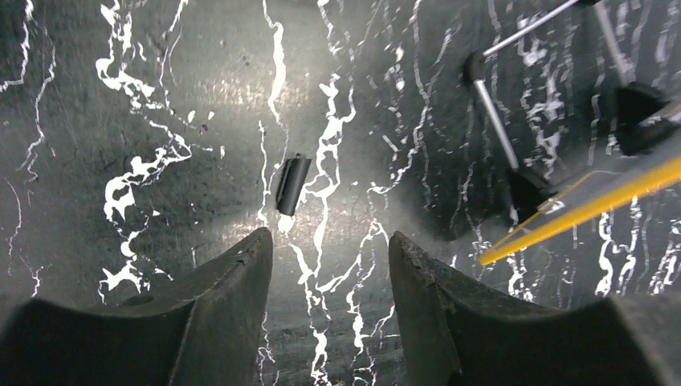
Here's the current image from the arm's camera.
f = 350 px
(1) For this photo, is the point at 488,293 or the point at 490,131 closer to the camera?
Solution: The point at 488,293.
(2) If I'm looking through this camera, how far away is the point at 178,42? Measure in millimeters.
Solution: 205 mm.
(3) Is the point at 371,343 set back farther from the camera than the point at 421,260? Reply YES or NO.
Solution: YES.
